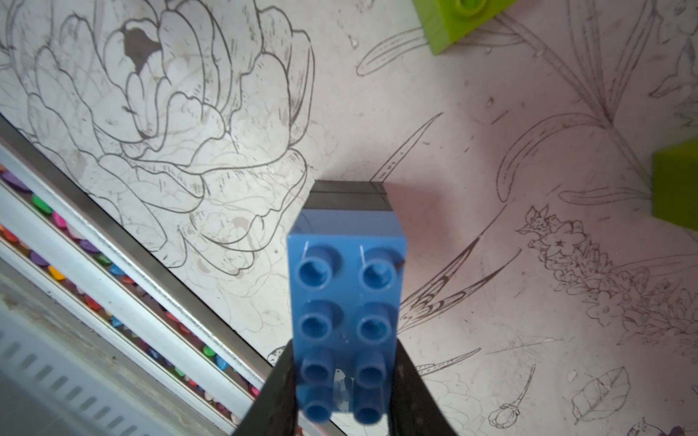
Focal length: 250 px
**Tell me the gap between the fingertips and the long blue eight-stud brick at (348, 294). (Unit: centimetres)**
4.3 cm

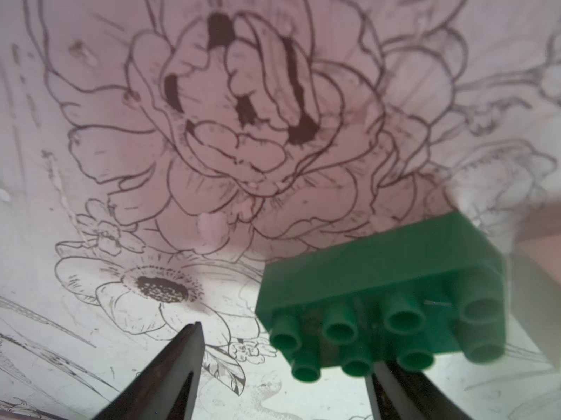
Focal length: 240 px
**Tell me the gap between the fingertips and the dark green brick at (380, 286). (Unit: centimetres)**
5.1 cm

